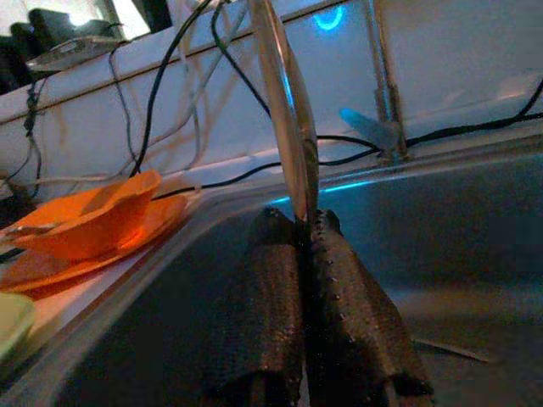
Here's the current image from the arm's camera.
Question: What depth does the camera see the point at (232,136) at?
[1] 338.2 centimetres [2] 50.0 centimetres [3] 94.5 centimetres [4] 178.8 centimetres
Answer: [2]

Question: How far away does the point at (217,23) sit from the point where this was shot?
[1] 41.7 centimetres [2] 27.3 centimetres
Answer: [1]

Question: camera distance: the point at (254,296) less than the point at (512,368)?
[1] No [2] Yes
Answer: [2]

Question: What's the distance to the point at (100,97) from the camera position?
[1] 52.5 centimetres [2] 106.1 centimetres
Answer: [1]

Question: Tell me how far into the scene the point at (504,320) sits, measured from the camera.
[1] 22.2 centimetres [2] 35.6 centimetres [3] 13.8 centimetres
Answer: [2]

